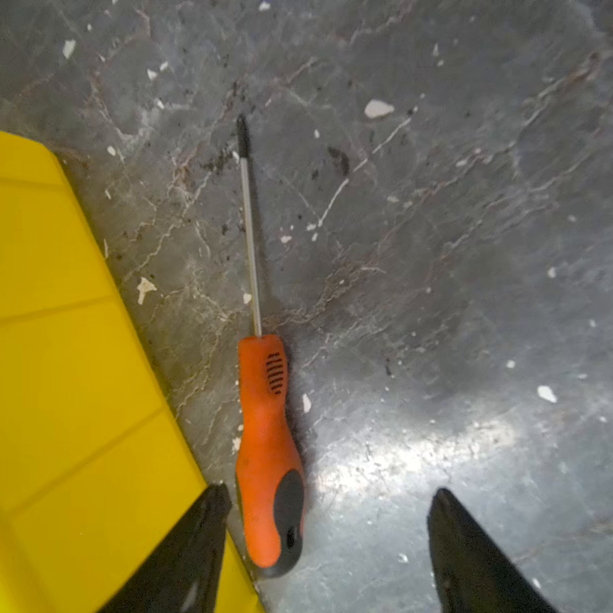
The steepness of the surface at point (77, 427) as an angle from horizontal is 90°.
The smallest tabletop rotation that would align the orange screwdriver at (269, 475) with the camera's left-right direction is 79°.
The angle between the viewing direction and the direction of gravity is 20°.
